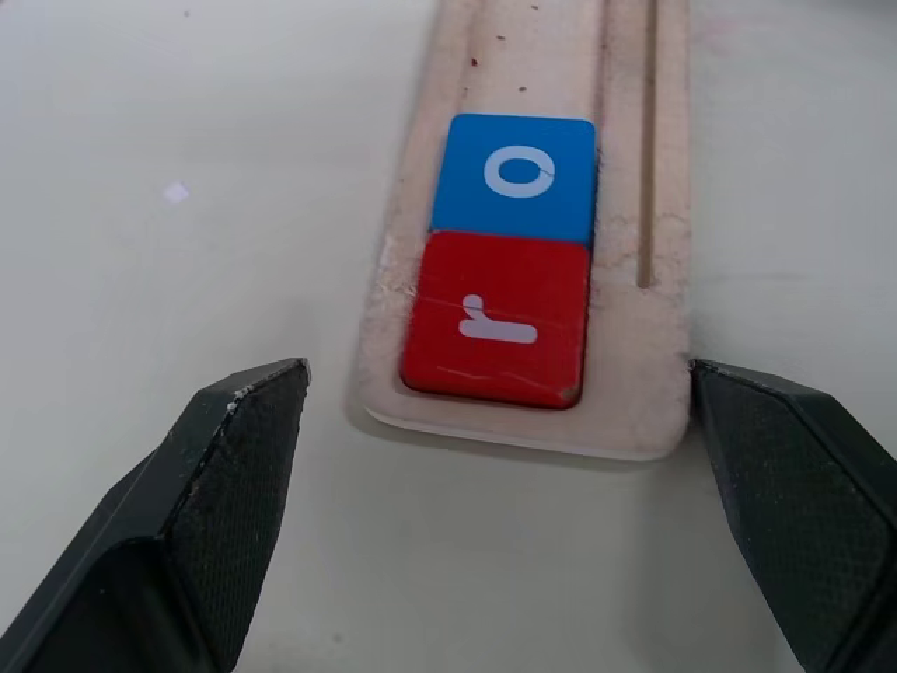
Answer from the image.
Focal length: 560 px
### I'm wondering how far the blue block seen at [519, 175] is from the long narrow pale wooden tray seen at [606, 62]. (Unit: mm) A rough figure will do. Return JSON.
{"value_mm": 42}

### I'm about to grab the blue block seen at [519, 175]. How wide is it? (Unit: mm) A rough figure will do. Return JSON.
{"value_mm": 31}

